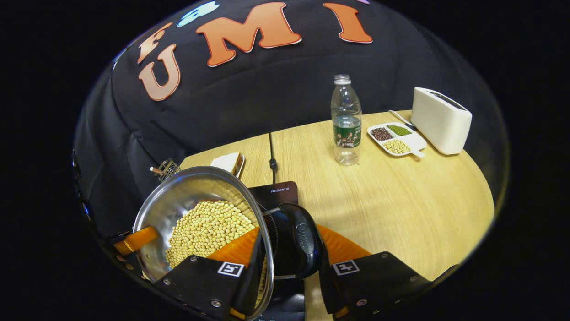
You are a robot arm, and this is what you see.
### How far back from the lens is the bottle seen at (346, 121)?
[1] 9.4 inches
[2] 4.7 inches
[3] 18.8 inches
1

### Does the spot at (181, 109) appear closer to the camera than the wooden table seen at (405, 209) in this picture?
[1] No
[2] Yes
1

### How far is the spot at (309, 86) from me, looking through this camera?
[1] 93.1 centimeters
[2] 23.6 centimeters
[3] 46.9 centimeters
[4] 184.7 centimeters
3

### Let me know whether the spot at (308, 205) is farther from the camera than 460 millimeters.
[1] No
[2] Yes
1

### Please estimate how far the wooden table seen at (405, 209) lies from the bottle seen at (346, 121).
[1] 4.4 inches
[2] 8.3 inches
2

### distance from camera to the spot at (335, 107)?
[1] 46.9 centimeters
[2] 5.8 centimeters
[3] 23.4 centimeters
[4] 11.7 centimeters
3

